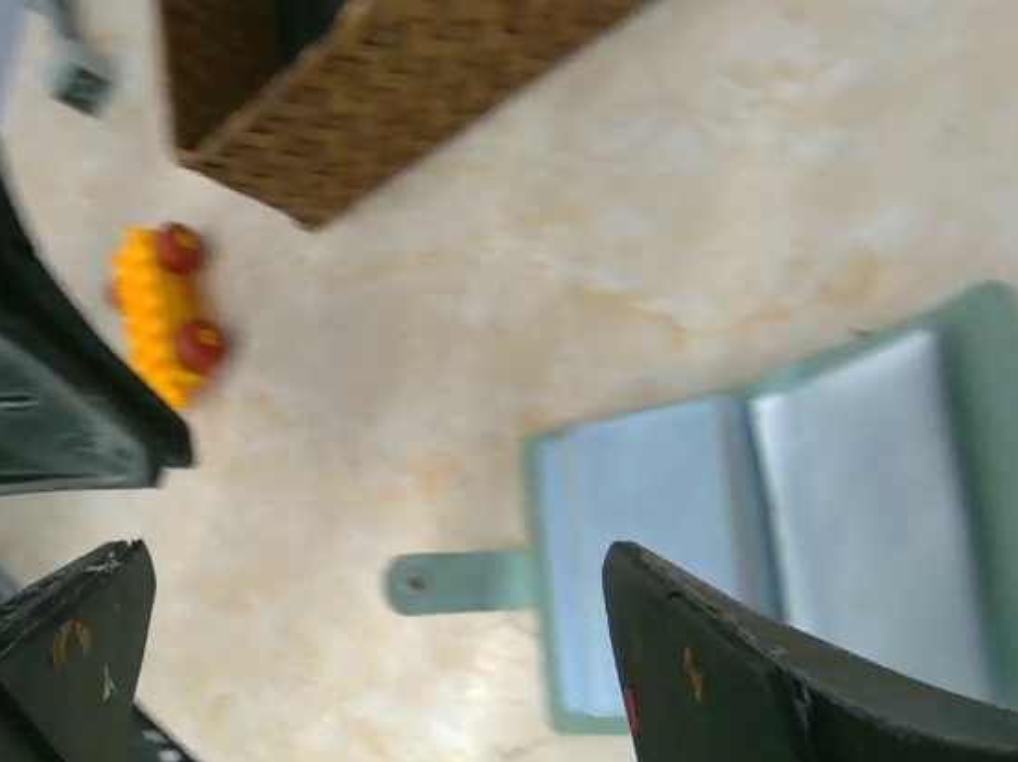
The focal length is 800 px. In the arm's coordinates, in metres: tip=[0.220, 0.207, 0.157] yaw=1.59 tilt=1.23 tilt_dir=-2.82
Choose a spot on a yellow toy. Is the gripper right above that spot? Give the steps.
Yellow toy: at (177, 341)
Going straight down, the gripper lands at: (666, 595)
Offset right in the image ≈ -0.227 m
Offset up in the image ≈ 0.135 m
Image right, in the arm's axes = (cos(yaw), sin(yaw)) = (cos(1.59), sin(1.59)) = (-0.019, 1.000)
Image up, in the arm's axes = (-sin(yaw), cos(yaw)) = (-1.000, -0.019)
Move = offset right · image right + offset up · image up = -0.227 · (-0.019, 1.000) + 0.135 · (-1.000, -0.019) = (-0.131, -0.230) m
New position = tip + move = (0.220, 0.207) + (-0.131, -0.230) = (0.089, -0.023) m
Length of the move = √((-0.131)² + (-0.230)²) = 0.265 m
Lined up (within 0.02 m)? 0.265 ≥ 0.02, so no
